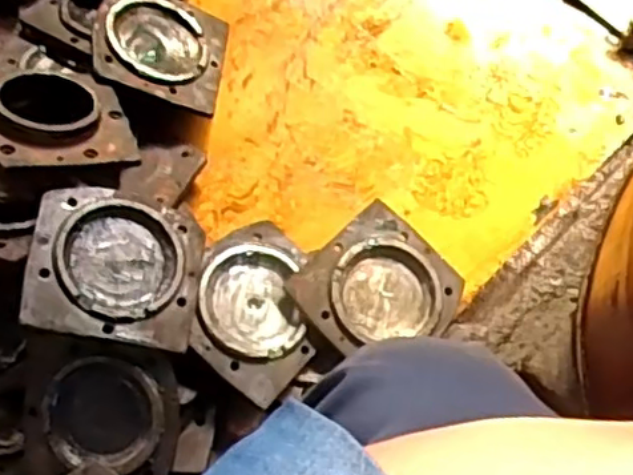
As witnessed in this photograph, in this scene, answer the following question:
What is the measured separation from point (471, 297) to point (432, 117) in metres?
0.238

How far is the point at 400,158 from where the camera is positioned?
3.182 ft

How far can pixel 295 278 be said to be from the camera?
86.4 cm

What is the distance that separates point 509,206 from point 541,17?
0.272 m

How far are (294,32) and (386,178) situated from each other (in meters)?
0.246

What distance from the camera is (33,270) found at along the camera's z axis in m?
0.791

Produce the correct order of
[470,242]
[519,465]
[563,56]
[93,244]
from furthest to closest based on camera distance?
[563,56] > [470,242] > [93,244] > [519,465]

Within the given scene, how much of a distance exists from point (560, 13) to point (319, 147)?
35.3cm

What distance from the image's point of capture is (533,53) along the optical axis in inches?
39.78

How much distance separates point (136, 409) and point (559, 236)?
1.599 feet

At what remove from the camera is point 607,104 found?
96.5 cm

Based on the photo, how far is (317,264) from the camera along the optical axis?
86.9 cm

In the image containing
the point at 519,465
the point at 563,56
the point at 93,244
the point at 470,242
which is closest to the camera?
the point at 519,465

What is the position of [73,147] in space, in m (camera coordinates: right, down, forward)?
(-0.251, -0.093, 0.845)

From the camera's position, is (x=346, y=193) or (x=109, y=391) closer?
(x=109, y=391)

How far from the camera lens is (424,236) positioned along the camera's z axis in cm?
91.7

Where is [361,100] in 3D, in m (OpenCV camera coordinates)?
(0.056, -0.170, 1.008)

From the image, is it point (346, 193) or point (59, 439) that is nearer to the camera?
point (59, 439)

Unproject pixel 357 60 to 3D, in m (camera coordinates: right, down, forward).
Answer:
(0.052, -0.224, 1.029)

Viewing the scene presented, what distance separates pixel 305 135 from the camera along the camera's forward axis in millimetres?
997

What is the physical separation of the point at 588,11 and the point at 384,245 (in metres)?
0.419

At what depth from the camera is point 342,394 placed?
329 mm

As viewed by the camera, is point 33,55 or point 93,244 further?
point 33,55
